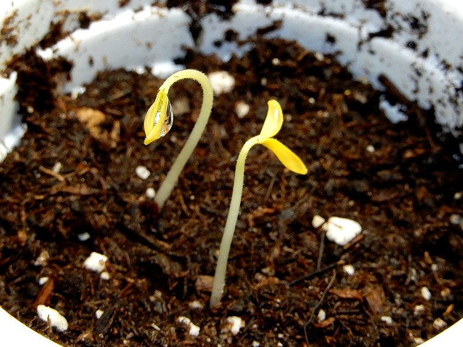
[INFO] true distance point (318, 134) to the pale green stem near (230, 223): 42 mm.
[INFO] closer to viewer point (177, 55) vs the pale green stem near (230, 223): The pale green stem near (230, 223).
[INFO] point (287, 189) camera depth: 136 mm.
[INFO] point (177, 55) → point (315, 207) length: 49 mm.
[INFO] point (318, 134) depth (from camera): 145 mm.
